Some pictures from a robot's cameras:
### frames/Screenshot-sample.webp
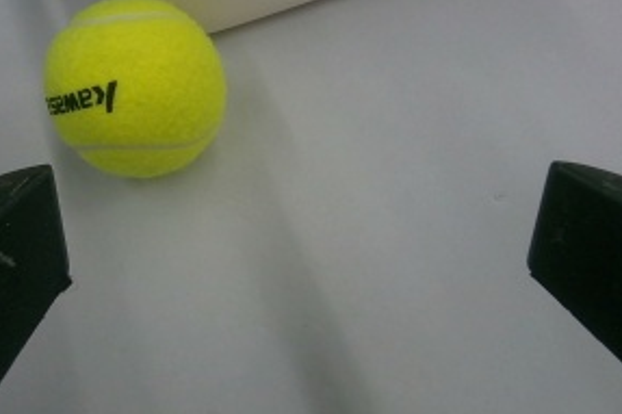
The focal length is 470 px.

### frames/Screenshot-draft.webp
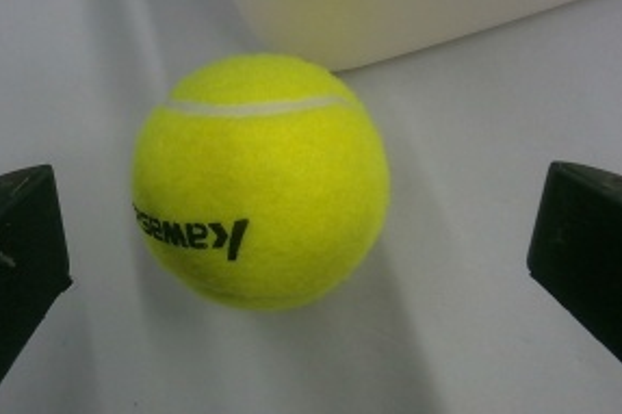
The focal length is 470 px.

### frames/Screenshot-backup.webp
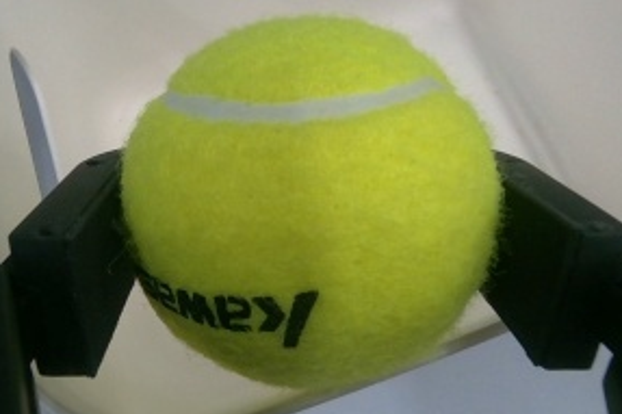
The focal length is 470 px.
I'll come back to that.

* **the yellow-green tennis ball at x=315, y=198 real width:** 0.060 m
